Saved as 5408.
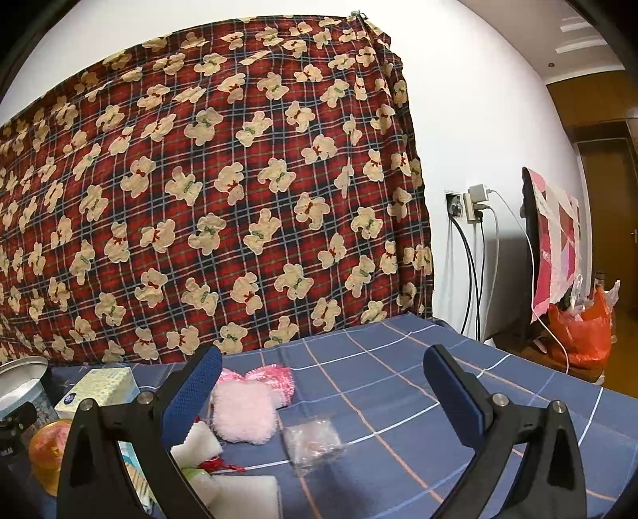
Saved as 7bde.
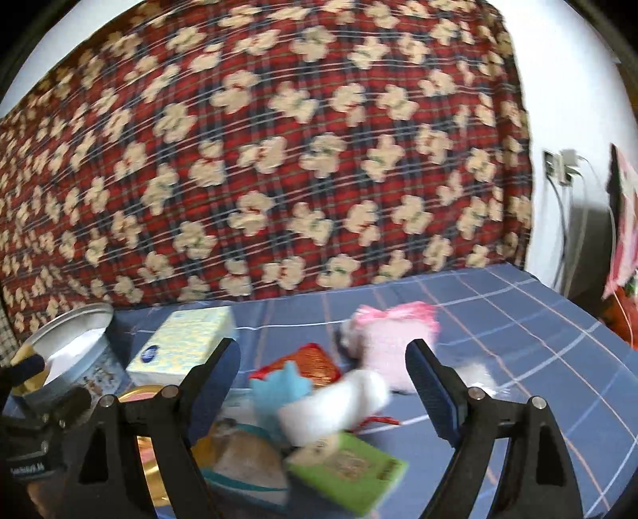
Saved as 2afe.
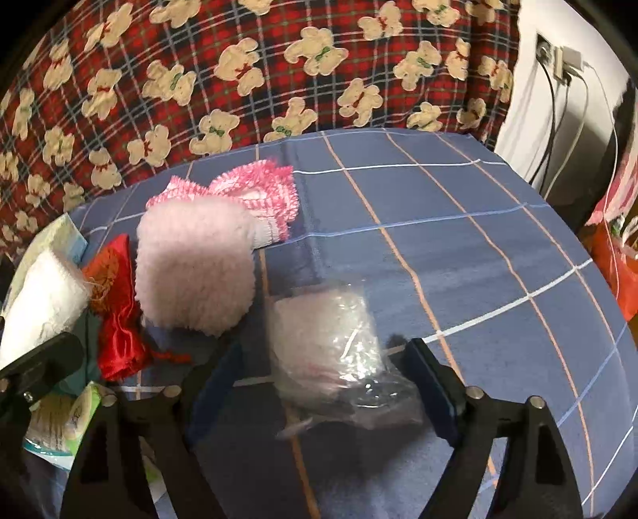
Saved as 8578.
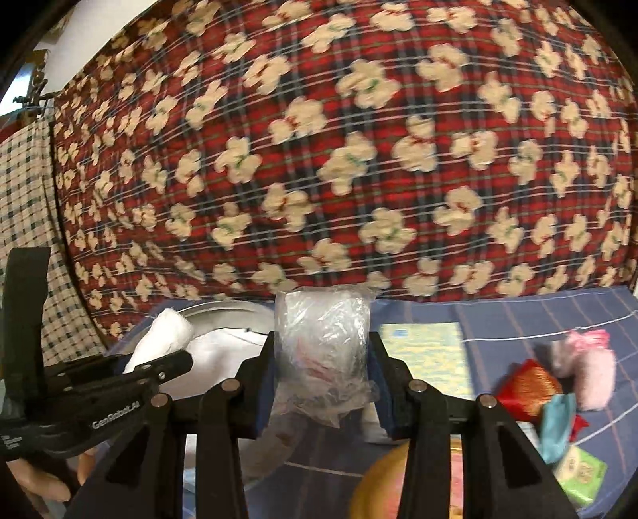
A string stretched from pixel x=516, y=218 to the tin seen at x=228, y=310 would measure 47 cm.
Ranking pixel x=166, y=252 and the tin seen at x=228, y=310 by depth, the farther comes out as pixel x=166, y=252.
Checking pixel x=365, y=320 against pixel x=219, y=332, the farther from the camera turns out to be pixel x=219, y=332.
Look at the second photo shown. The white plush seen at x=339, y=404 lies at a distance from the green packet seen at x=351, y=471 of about 5 cm.
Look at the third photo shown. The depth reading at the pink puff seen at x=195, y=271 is 10 cm.
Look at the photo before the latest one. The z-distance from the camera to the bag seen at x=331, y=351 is 10 cm.
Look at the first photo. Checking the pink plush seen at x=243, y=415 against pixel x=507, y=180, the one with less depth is the pink plush seen at x=243, y=415.
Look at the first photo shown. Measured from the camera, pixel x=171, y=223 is 37 cm away.
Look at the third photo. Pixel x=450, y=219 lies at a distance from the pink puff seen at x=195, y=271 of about 19 cm.
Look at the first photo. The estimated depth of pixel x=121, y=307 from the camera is 35 cm.
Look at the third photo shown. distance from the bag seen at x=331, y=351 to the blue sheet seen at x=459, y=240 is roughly 14 cm
